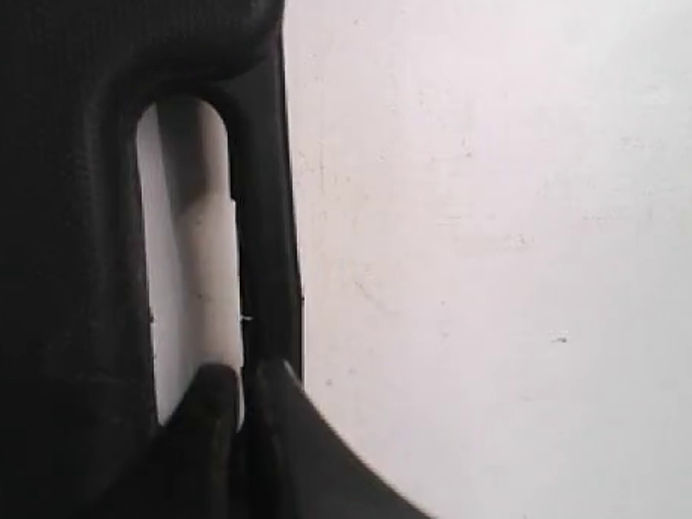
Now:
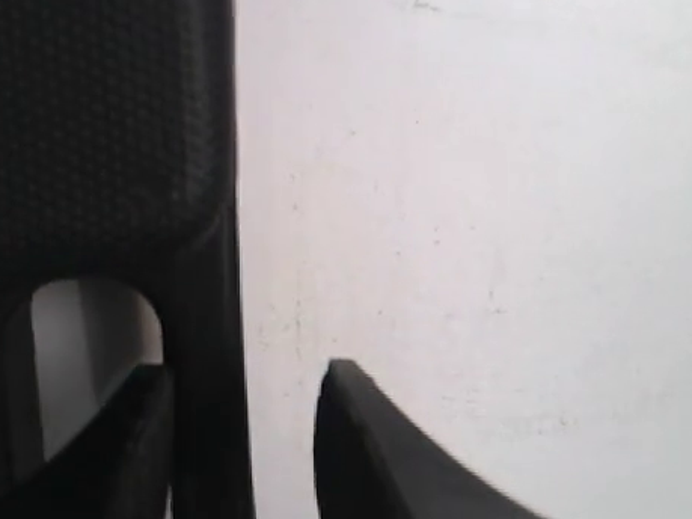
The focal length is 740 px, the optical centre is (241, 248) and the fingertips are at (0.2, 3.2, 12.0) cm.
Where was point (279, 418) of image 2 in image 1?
[312, 241]
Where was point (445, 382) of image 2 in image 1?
[432, 211]
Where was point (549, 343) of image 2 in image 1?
[509, 180]
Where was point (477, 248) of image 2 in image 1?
[451, 106]
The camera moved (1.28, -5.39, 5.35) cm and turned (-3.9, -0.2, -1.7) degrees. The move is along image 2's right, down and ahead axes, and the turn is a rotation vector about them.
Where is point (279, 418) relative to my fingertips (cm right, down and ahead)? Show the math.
Match in image 1: (312, 241)
Lens distortion: small
With the camera's turn undone = (312, 241) rotated by (3.9, 0.2, 1.7) degrees = (316, 193)
Parallax in y = 193 − 418 = -225 px
Pixels from centre = 193 − 248 = -55 px
Depth = (focal length × move down − pixels from centre × move ahead) / parallax = (740 × (-5.39) − (-55) × 5.35) / (-225) = (-3988.6 − (-294.25)) / (-225) = -3694.35 / (-225) = 16.4 cm
Right of the camera = (x − centre x) × depth / focal length = (279 − 241) × 16.4 / 740 = 0.8 cm
Down from the camera = (y − centre y) × depth / focal length = (418 − 248) × 16.4 / 740 = 3.8 cm
From the fingertips = (right, down, depth) − fingertips = (0.8, 3.8, 16.4) − (0.2, 3.2, 12.0) = (0.6, 0.6, 4.4) cm
Between the fingers? no
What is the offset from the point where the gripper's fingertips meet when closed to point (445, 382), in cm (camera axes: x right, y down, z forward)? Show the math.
Match in image 1: (432, 211)
Lens distortion: small
With the camera's turn undone = (432, 211) rotated by (3.9, 0.2, 1.7) degrees = (438, 166)
Parallax in y = 166 − 382 = -216 px
Pixels from centre = 166 − 248 = -82 px
Depth = (focal length × move down − pixels from centre × move ahead) / parallax = (740 × (-5.39) − (-82) × 5.35) / (-216) = (-3988.6 − (-438.7)) / (-216) = -3549.9 / (-216) = 16.4 cm
Right of the camera = (x − centre x) × depth / focal length = (445 − 241) × 16.4 / 740 = 4.5 cm
Down from the camera = (y − centre y) × depth / focal length = (382 − 248) × 16.4 / 740 = 3.0 cm
From the fingertips = (right, down, depth) − fingertips = (4.5, 3.0, 16.4) − (0.2, 3.2, 12.0) = (4.3, -0.2, 4.4) cm
Between the fingers? no
